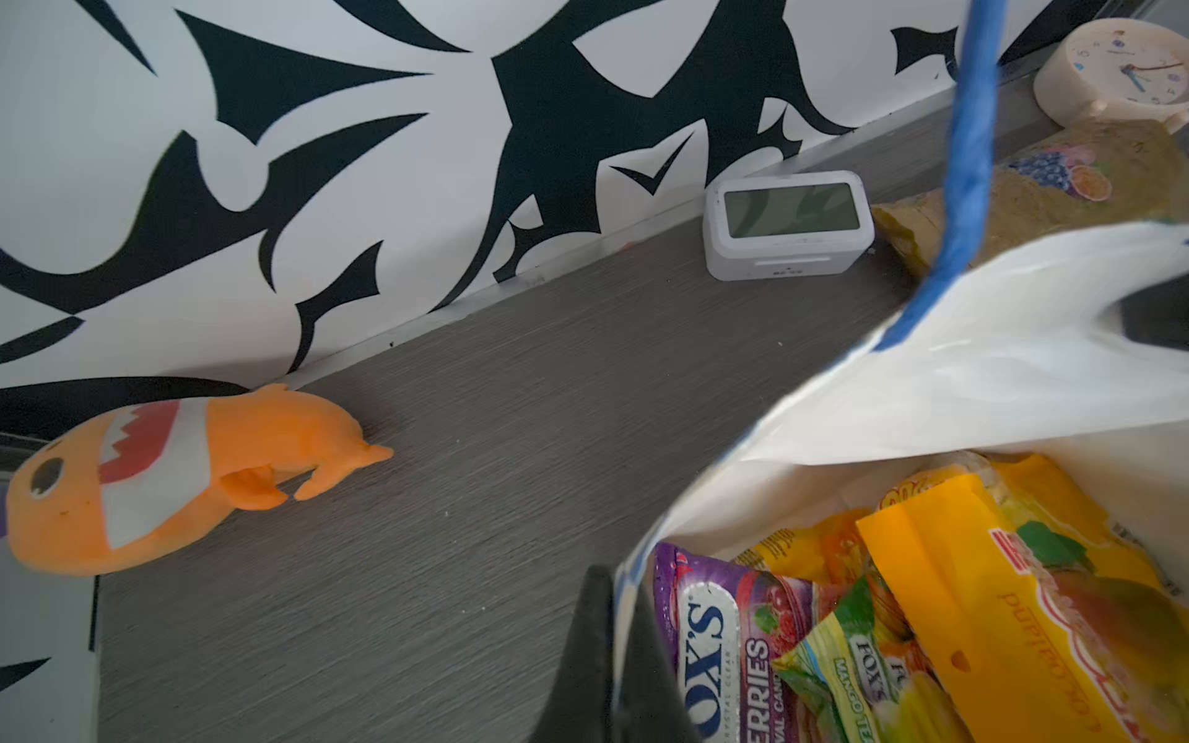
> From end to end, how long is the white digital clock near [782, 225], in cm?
14cm.
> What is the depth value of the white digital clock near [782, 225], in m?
0.36m.
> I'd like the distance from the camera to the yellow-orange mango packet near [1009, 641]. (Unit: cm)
17cm.
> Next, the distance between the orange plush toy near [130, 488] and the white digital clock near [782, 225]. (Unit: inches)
20in.
